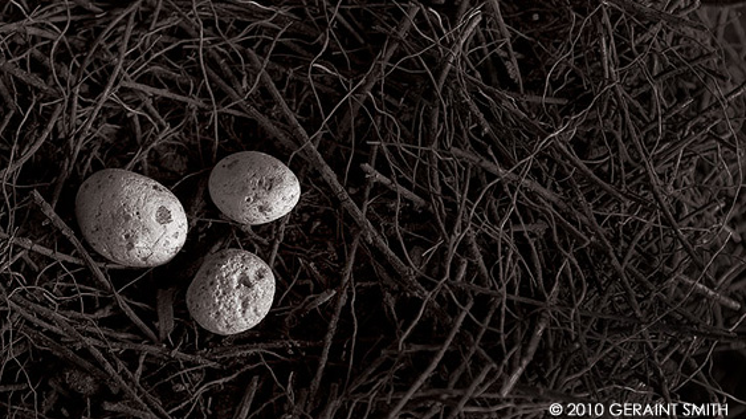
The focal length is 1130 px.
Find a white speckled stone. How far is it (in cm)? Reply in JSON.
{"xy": [130, 218], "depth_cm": 38.6}
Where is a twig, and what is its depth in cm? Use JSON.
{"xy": [394, 186], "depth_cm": 40.6}
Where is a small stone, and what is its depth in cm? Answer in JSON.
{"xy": [253, 187], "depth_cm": 39.2}
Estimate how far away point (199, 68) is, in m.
0.422
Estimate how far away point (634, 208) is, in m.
0.423
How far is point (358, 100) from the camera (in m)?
0.414
